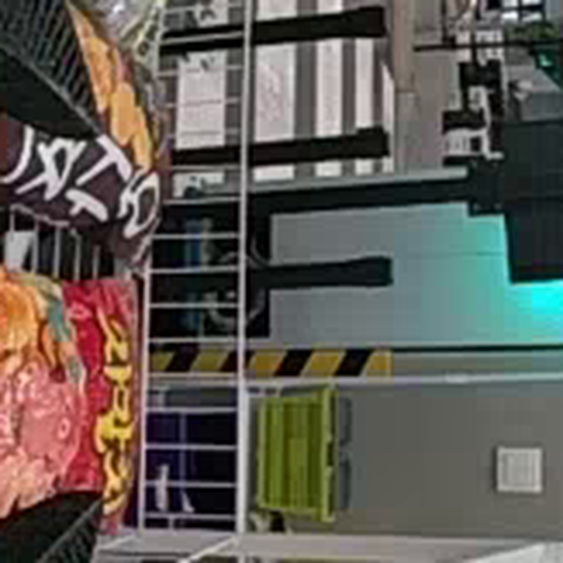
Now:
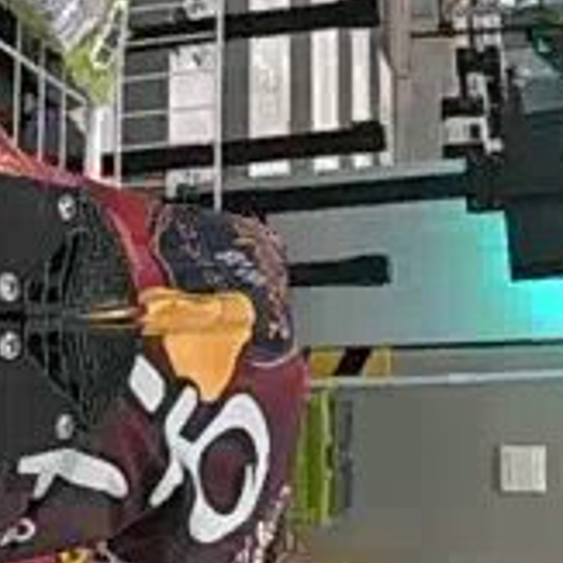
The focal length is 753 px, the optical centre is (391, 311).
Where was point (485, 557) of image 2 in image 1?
hidden
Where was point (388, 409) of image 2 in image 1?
[388, 408]
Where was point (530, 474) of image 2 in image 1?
[526, 476]
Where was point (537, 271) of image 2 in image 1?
[534, 273]
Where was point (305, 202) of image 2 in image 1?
[309, 203]
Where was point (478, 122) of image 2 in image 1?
[479, 135]
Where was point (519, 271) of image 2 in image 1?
[518, 273]
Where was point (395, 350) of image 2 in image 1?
[395, 352]
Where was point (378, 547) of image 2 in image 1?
hidden
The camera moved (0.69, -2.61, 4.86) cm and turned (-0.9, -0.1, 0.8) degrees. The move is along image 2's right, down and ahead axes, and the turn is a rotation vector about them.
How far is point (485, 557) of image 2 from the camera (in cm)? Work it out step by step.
Match in image 1: hidden, so can't triangulate
Estimated depth ~ 210.4 cm
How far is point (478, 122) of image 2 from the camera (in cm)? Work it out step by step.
Match in image 1: (479, 135)
Lens distortion: small
With the camera's turn undone = (479, 135) rotated by (0.9, 0.1, -0.8) degrees = (478, 121)
Shift in y = 121 - 122 = -1 px, too small to triangulate
Estimated depth ~ 939.2 cm
